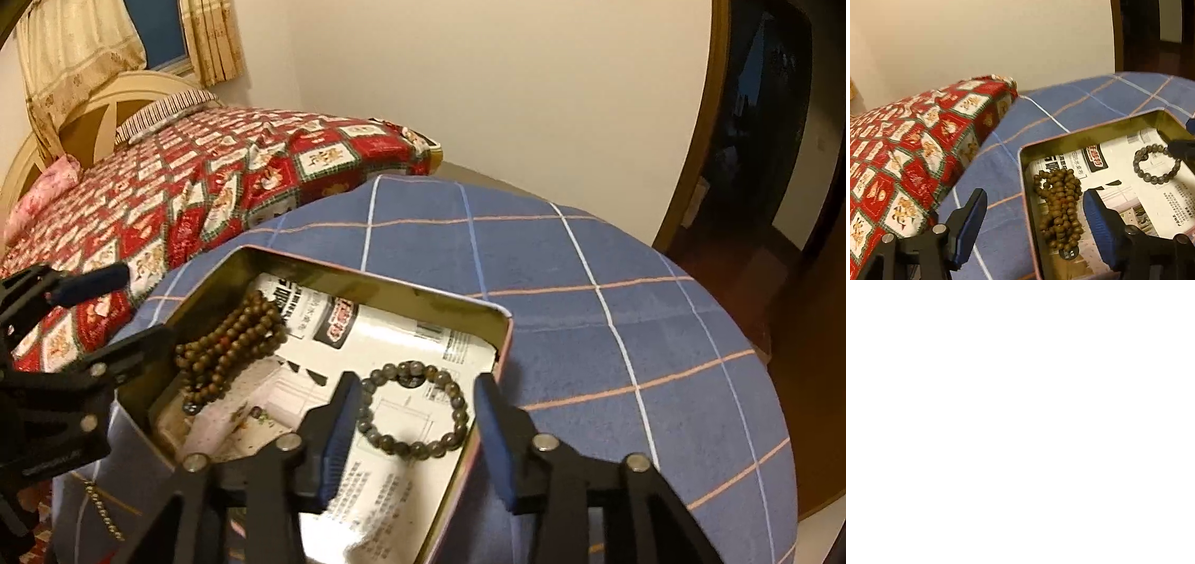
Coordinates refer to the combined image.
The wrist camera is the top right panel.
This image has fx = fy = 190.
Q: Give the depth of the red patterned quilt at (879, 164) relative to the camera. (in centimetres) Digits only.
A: 33.9
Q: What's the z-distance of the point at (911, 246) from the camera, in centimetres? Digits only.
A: 6.3
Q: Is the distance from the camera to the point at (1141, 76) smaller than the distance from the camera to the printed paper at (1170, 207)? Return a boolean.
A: false
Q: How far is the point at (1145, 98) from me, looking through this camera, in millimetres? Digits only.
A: 283
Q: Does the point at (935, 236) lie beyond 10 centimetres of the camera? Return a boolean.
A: false
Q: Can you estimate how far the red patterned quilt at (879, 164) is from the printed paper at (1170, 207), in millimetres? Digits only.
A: 523
